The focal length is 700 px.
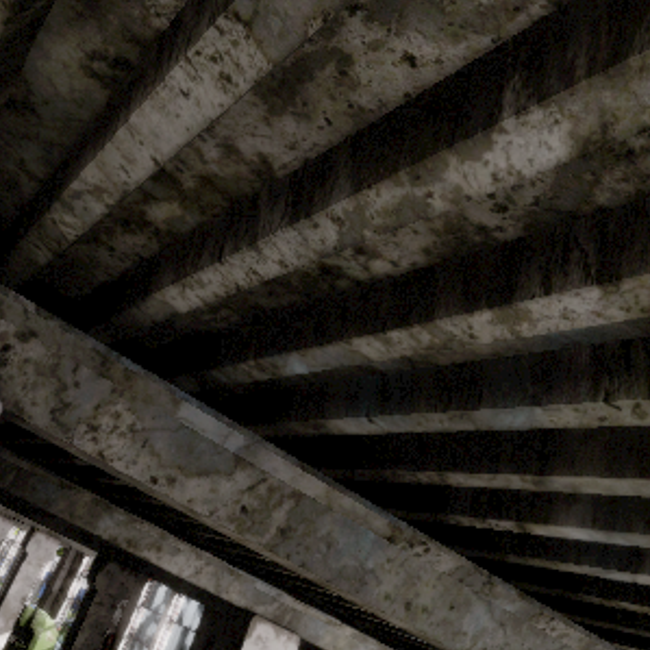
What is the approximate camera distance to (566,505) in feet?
11.3

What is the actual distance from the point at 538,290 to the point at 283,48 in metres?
0.91

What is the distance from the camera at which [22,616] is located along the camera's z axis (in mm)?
21483

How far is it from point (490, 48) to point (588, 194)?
473mm

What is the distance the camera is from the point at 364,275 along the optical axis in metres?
2.36

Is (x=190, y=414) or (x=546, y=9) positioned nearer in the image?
(x=546, y=9)

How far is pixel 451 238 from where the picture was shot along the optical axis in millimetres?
2016

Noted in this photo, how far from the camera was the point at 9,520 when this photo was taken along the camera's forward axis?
24.3 meters

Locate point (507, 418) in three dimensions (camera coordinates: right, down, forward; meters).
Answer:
(0.60, 0.30, 2.58)

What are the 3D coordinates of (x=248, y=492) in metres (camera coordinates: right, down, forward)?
(-0.38, 0.77, 3.38)

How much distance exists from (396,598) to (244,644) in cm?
661

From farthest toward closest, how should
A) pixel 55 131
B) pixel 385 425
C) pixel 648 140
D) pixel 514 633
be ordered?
pixel 514 633
pixel 385 425
pixel 55 131
pixel 648 140

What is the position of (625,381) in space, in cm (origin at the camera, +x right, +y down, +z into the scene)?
(84, 14, 219)

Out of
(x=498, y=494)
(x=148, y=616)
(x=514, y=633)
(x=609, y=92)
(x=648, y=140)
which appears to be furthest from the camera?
(x=148, y=616)

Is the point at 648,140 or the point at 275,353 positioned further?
the point at 275,353

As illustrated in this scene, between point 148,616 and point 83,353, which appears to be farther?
point 148,616

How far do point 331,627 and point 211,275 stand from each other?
9.27 m

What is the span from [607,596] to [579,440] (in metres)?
1.88

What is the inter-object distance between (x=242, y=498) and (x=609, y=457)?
1.57 m

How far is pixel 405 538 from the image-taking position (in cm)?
377

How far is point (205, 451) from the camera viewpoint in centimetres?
325

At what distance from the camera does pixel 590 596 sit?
4427 millimetres

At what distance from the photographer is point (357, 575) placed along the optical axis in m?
3.72
